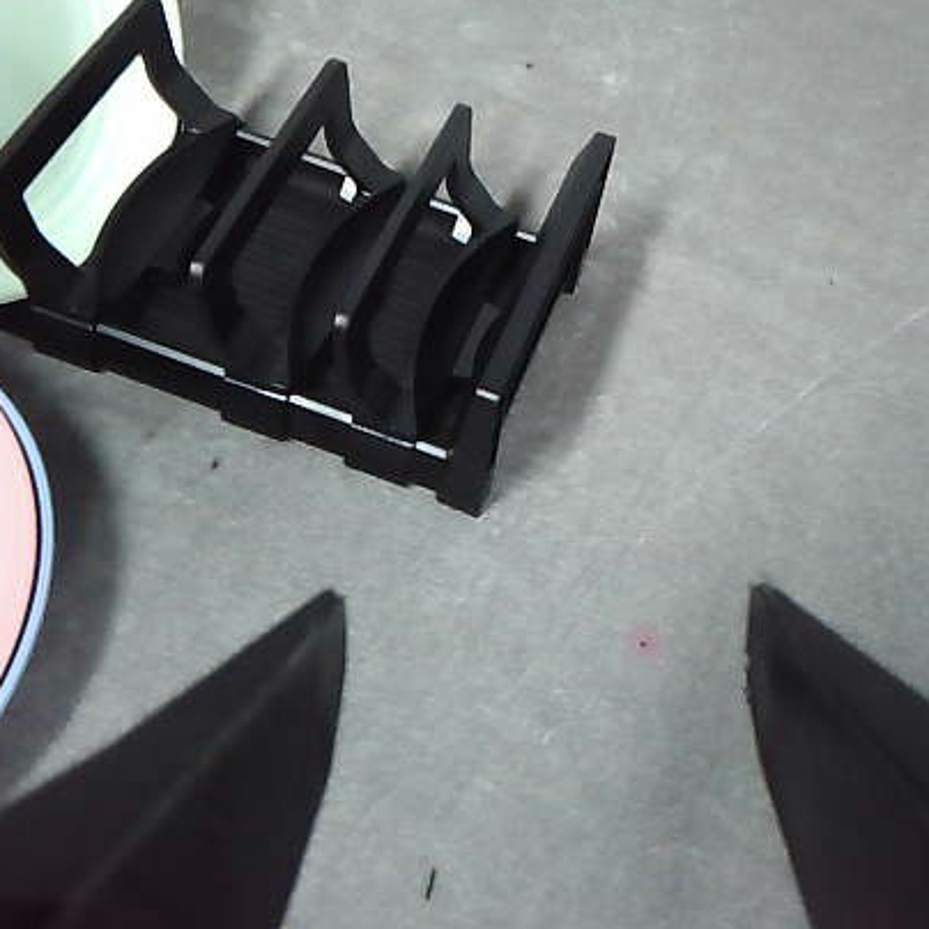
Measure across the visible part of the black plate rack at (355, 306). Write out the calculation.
Physical span ≈ 17.3 cm
Edge pixels: (22, 127), (542, 325)
Apparent span = sqrt((542 - 22)^2 + (325 - 127)^2) = 556 px
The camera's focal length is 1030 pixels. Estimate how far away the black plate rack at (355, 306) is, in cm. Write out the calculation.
Distance = focal length * physical span / apparent span = 1030 * 17.3 / 556 = 32.0 cm
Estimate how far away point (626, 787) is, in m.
0.32
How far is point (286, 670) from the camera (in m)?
0.10
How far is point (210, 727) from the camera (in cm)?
8.8
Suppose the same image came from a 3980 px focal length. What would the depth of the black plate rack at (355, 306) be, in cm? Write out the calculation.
Distance = focal length * physical span / apparent span = 3980 * 17.3 / 556 = 123.8 cm
